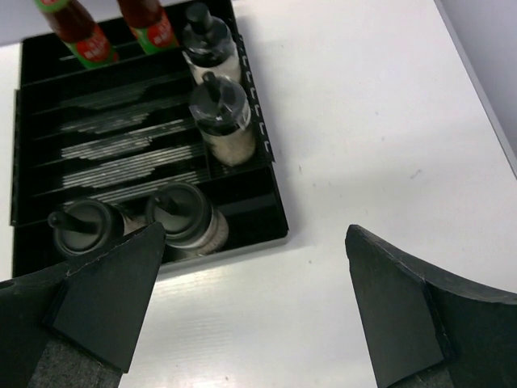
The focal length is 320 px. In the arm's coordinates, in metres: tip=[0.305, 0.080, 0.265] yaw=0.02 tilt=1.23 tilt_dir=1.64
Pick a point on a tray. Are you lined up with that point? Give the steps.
Tray: at (262, 212)
Spot straight below the gripper: (287, 278)
Error right in the picture ≈ -0.029 m
Error up in the picture ≈ 0.083 m
Picture right, in the arm's axes = (cos(yaw), sin(yaw)) = (cos(0.02), sin(0.02)) = (1.000, 0.020)
Picture up, in the arm's axes = (-sin(yaw), cos(yaw)) = (-0.020, 1.000)
Move = error right × picture right + error up × picture up = -0.029 × (1.000, 0.020) + 0.083 × (-0.020, 1.000) = (-0.031, 0.082) m
Goal = tip + move = (0.305, 0.080) + (-0.031, 0.082) = (0.274, 0.162) m
Length of the move = √((-0.031)² + 0.082²) = 0.088 m
Lined up (within 0.02 m)? 0.088 ≥ 0.02, so no
